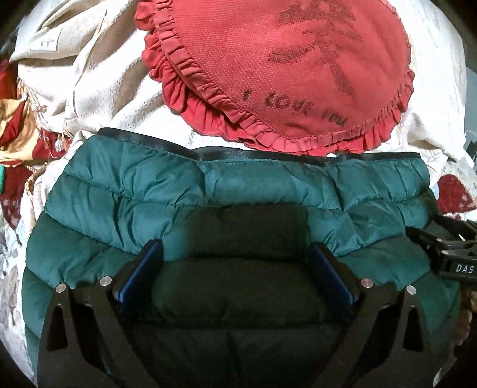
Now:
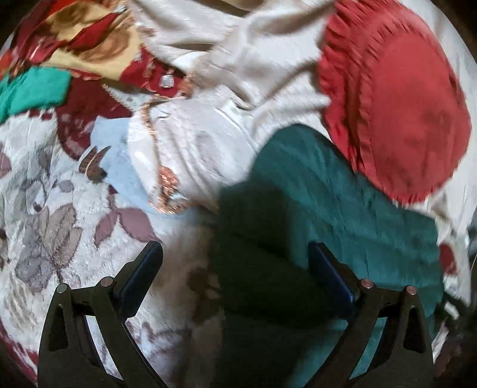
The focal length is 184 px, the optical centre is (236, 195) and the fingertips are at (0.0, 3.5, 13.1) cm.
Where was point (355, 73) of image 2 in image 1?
[161, 39]
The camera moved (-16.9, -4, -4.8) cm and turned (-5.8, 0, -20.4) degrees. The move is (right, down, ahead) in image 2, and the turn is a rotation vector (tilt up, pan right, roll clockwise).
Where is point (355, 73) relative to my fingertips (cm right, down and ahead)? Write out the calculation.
In image 1: (161, 39)
Lens distortion: too large to triangulate
Depth by eye ≈ 16.2 cm
Right of the camera ≈ 15.4 cm
Down from the camera ≈ -15.8 cm
Offset = (right, down, depth) - fingertips = (15.4, -15.8, 16.2) - (0.0, 3.5, 13.1) = (15.4, -19.3, 3.1) cm
Between the fingers? no
